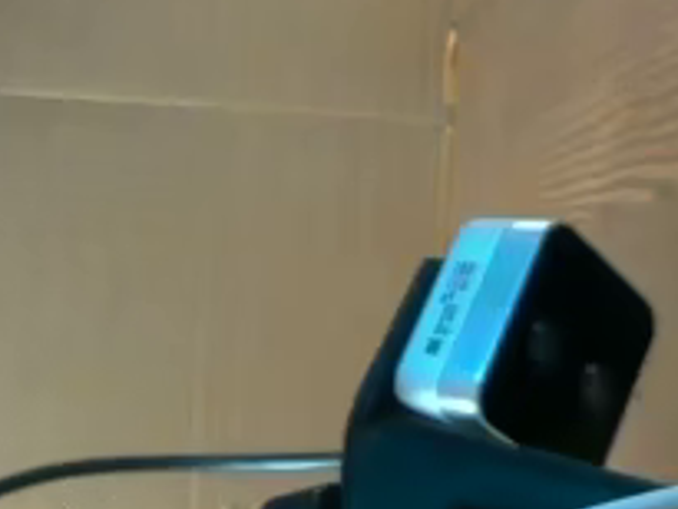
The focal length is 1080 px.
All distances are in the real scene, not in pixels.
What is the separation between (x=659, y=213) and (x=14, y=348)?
0.594 metres

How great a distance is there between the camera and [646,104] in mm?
555

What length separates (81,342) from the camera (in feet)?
3.044

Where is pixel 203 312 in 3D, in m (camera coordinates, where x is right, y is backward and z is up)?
(-0.118, -0.944, -0.052)

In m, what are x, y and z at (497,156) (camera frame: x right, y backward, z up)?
(0.122, -0.825, 0.074)

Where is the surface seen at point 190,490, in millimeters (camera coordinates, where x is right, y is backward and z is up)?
(-130, -940, -209)

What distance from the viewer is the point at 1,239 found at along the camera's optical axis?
92.3 centimetres

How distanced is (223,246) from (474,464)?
2.701 ft

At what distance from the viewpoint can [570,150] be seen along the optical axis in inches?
26.03

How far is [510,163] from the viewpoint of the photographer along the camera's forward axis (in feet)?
2.601

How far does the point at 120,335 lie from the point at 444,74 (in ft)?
1.226

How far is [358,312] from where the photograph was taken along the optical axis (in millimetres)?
967

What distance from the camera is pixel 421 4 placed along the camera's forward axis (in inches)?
38.93

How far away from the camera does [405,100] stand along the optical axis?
983 millimetres

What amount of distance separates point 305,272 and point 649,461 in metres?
0.483

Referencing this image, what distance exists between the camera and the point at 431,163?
984mm

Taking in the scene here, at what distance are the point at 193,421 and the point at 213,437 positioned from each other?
0.023 m

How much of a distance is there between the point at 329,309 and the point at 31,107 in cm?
30.9
